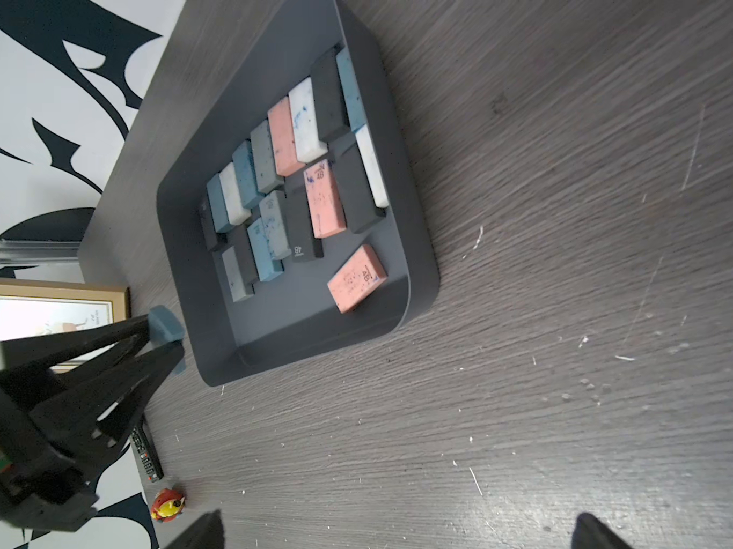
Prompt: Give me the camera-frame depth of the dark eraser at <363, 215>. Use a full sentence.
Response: The image puts the dark eraser at <363, 215> at a depth of 9.3 inches.

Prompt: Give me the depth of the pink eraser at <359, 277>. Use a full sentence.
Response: The image puts the pink eraser at <359, 277> at a depth of 9.6 inches.

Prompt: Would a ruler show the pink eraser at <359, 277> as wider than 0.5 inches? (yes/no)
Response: yes

